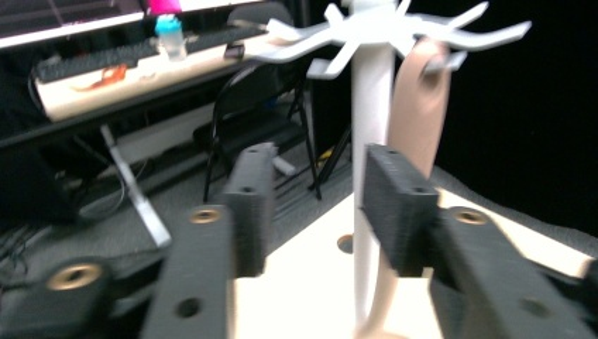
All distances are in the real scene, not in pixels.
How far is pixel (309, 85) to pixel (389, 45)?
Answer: My estimate is 1300 mm.
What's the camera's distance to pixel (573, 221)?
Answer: I'd say 1172 mm.
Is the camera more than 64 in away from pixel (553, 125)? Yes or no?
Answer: no
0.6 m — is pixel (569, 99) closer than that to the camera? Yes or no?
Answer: no
